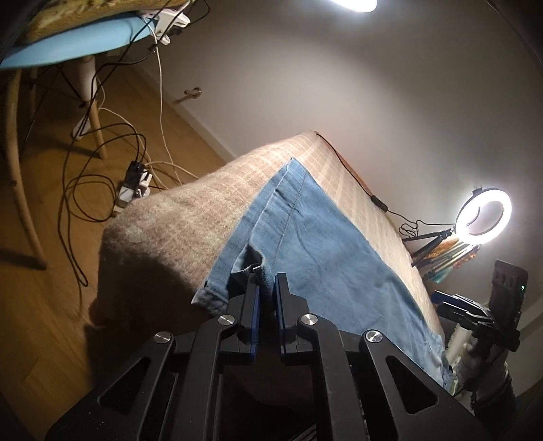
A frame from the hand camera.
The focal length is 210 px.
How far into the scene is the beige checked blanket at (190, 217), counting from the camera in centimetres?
The beige checked blanket at (190, 217) has a depth from the camera of 14.9 cm.
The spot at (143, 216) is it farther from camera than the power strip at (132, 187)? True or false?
False.
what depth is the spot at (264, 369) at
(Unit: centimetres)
Along the camera's viewing axis, the spot at (264, 369) is 13.5 cm out.
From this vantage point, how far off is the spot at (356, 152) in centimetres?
Seen from the camera, the spot at (356, 152) lies at a depth of 59.9 cm.
